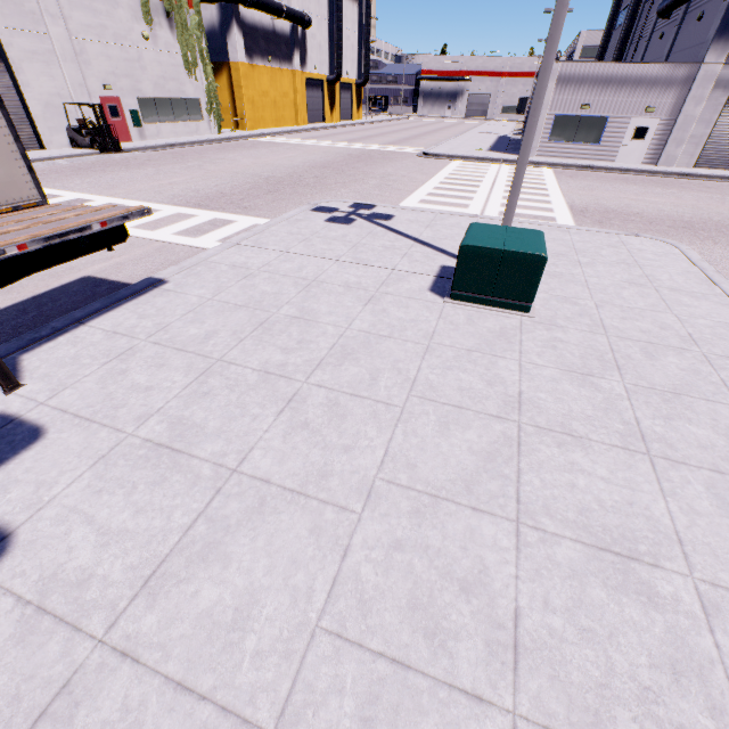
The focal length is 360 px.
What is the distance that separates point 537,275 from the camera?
565 cm

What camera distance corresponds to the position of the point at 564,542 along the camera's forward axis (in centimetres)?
292

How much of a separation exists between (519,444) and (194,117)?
3479 cm

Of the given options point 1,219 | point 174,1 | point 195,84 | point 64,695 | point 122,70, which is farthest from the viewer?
point 195,84

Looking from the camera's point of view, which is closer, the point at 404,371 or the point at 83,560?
the point at 83,560

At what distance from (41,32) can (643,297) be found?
94.5 feet

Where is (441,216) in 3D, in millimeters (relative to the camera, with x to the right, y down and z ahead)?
(2317, -4445, 10984)

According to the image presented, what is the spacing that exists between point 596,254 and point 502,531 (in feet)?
26.8

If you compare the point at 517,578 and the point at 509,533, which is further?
the point at 509,533

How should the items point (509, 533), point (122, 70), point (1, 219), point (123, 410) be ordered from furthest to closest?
1. point (122, 70)
2. point (1, 219)
3. point (123, 410)
4. point (509, 533)

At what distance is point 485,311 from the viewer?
6105 millimetres

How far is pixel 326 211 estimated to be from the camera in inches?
437

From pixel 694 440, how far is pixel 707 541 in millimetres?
1317

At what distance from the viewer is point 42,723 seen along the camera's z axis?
2.01 metres

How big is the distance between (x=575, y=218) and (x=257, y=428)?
43.6 ft

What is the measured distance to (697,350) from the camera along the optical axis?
5.33m

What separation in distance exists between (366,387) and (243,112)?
3837 cm

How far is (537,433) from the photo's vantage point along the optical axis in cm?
388

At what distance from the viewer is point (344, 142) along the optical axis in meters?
30.4

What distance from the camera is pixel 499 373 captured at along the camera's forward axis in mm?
4723

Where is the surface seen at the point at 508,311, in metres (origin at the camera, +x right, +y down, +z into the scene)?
(2.40, -0.88, 6.06)

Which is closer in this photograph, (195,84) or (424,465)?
(424,465)

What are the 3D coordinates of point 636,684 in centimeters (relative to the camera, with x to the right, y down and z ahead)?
(165, 194, 221)
